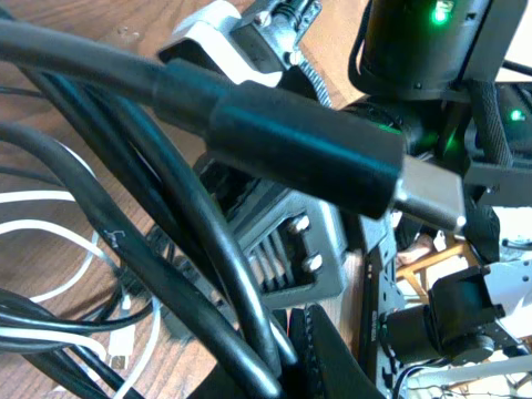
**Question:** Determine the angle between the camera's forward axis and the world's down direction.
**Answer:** around 55°

